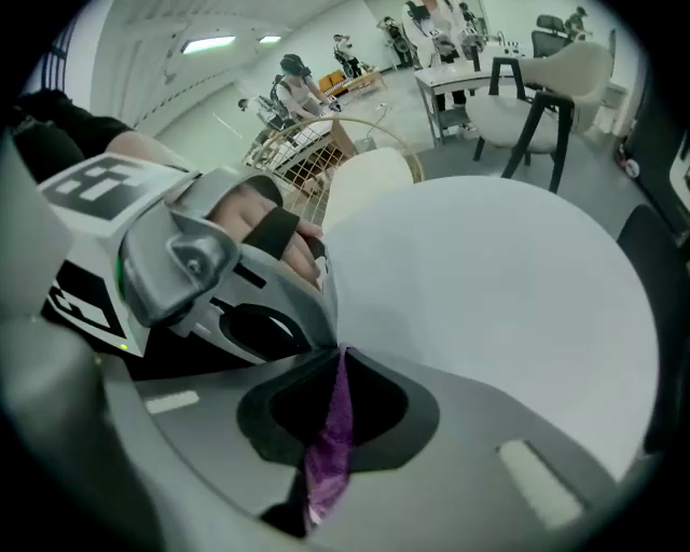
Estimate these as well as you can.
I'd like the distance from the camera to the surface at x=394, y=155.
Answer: 0.50 metres
